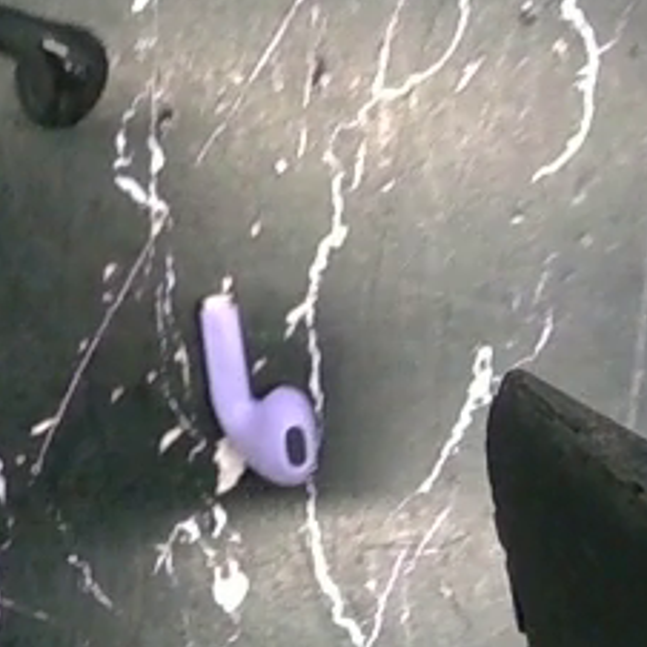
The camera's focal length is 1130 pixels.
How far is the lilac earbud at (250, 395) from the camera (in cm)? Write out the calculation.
Physical size ≈ 3.0 cm
Edges: (201, 329), (310, 475)
Size in pixels = √((310 − 201)² + (475 − 329)²) = 182 px
Depth = focal length × physical size / size in pixels = 1130 × 3.0 / 182 = 18.6 cm
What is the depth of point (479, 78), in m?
0.190
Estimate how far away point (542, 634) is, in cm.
12.3
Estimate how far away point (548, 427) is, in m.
0.122
